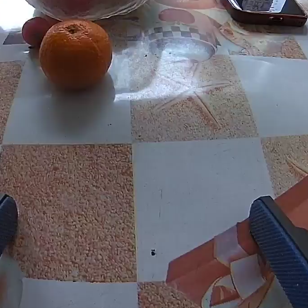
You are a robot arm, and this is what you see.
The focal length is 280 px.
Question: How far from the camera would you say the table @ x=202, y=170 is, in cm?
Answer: around 12.8 cm

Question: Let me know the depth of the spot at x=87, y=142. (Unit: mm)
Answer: around 130 mm

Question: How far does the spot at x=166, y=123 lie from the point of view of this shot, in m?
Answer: around 0.139 m

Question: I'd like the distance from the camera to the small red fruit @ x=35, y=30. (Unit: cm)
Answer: around 15.0 cm

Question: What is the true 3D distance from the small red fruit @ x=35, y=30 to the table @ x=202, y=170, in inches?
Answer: around 5.1 in

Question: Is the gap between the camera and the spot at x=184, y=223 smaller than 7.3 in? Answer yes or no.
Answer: yes

